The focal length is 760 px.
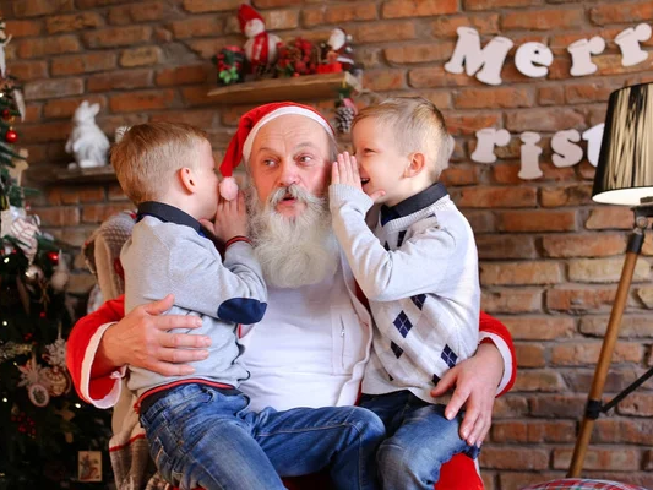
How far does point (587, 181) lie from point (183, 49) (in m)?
2.00

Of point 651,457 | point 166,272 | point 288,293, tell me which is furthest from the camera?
point 651,457

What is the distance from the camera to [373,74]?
11.1 feet

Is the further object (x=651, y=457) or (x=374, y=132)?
(x=651, y=457)

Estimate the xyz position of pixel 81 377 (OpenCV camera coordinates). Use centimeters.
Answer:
(-59, 32, 180)

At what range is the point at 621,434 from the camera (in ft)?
10.1

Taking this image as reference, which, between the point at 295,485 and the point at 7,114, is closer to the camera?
the point at 295,485

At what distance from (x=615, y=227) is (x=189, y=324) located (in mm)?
2133

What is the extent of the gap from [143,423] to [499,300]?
1.97 m

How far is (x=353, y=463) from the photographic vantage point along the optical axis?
1.53m

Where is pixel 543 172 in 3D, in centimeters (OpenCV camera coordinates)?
(91, -30, 317)

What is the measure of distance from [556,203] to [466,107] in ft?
1.85

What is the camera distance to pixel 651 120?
2.45 meters

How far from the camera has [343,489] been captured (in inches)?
61.0

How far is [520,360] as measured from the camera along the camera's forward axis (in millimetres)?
3153

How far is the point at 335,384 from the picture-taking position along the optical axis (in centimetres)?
176

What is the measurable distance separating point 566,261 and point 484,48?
0.97 meters

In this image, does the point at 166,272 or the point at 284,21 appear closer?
the point at 166,272

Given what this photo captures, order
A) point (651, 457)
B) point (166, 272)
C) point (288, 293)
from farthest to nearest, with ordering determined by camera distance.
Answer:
1. point (651, 457)
2. point (288, 293)
3. point (166, 272)

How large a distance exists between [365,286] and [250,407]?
1.36 feet

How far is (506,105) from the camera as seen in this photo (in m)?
3.23

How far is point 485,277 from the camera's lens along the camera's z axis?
3.20 metres

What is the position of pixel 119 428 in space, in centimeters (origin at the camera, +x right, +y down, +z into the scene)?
(-59, 53, 216)
